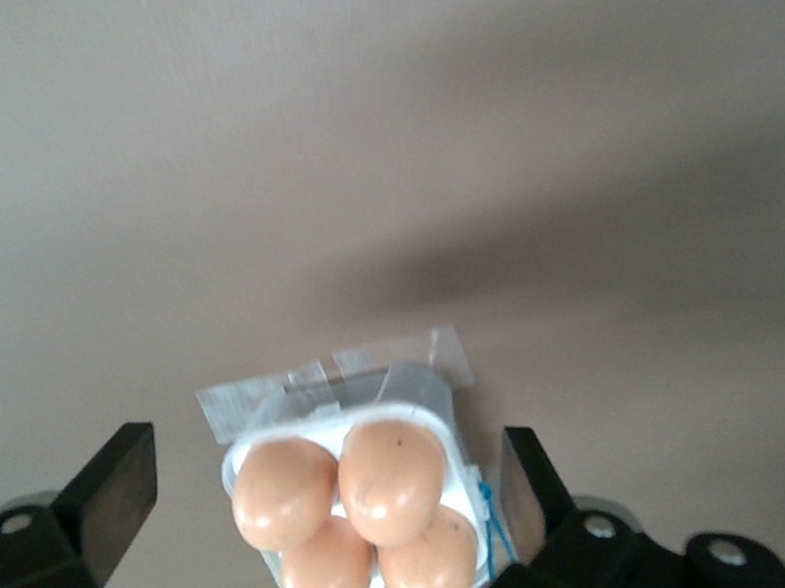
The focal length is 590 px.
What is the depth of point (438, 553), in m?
0.236
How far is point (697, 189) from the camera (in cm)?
21.6
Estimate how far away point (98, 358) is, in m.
0.286
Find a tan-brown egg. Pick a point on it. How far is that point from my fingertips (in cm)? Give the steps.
Where the fingertips would meet: at (333, 439), depth ~ 16.4 cm
Tan-brown egg: at (333, 558), depth ~ 24.3 cm
Ahead = object depth - fingertip depth = 24.3 - 16.4 = 7.9 cm
Right of the fingertips ~ -0.6 cm
Down from the fingertips ~ 7.9 cm
Distance = sqrt(ahead**2 + right**2 + down**2) = sqrt(7.9**2 + (-0.6)**2 + 7.9**2) = 11.2 cm
